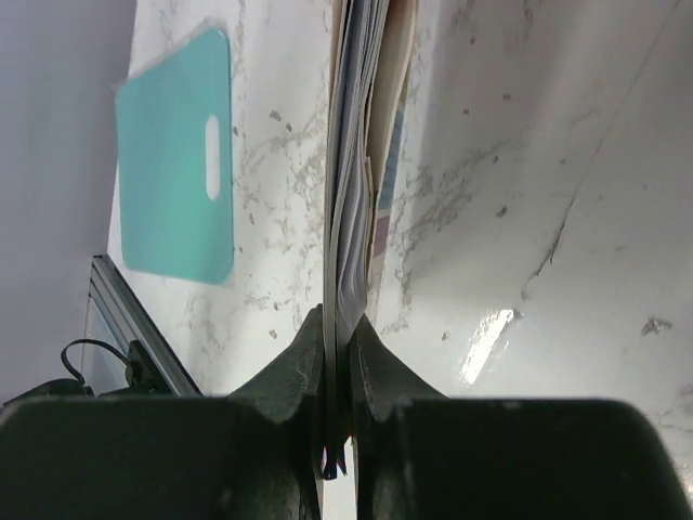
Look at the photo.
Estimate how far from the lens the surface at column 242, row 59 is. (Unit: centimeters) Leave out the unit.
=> 37.9
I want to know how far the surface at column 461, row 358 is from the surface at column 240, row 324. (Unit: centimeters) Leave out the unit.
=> 23.2
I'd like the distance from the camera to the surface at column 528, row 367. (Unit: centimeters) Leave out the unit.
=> 21.6
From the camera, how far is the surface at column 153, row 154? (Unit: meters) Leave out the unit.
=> 0.521
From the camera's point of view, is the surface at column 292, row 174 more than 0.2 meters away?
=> Yes.
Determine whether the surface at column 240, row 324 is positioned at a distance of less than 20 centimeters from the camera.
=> No.
